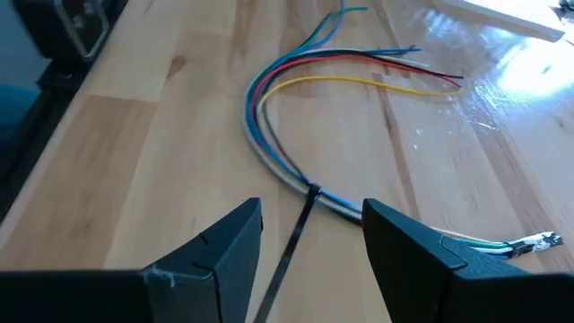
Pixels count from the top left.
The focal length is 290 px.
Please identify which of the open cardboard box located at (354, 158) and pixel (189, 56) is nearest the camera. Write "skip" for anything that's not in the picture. skip
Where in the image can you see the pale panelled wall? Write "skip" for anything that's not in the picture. skip
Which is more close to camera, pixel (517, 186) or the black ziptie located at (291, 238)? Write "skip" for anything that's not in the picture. black ziptie located at (291, 238)
